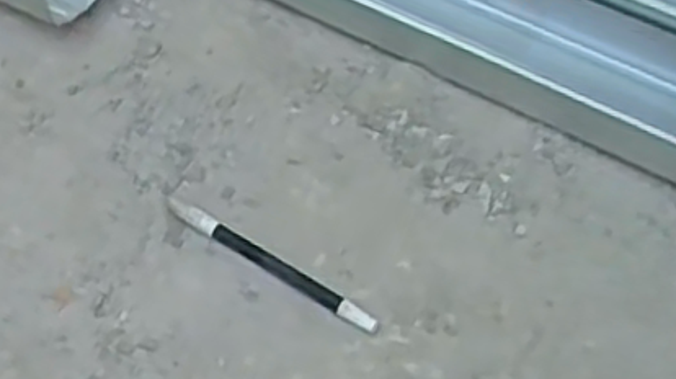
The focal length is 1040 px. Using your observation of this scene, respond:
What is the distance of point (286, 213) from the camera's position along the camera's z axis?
1.992 ft

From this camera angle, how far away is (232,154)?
633mm

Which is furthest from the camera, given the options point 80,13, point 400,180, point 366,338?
point 80,13

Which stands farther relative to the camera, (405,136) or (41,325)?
(405,136)

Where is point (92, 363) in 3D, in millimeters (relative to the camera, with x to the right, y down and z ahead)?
(-134, 95, 558)

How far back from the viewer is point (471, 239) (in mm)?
599

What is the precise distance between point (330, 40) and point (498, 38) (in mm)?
120

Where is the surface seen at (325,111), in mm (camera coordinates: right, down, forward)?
(-8, -48, 649)

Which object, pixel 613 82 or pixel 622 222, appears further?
pixel 613 82

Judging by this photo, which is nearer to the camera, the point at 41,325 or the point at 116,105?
the point at 41,325

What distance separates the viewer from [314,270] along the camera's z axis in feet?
1.922

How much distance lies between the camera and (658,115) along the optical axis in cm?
68.0

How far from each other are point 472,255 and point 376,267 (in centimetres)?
5.6

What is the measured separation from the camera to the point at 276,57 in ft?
2.220

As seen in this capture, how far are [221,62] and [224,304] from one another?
17.9 centimetres

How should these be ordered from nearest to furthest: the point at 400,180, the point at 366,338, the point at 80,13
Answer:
1. the point at 366,338
2. the point at 400,180
3. the point at 80,13

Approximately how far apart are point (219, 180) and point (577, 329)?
22.4 centimetres

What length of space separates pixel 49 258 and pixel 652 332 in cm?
34.1

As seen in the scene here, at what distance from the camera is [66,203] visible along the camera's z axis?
24.23 inches

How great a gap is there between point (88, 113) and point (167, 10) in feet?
0.318

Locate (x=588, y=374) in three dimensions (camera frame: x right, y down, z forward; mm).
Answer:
(133, 98, 551)

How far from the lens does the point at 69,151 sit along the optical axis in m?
0.637

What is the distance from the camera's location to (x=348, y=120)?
25.36 inches
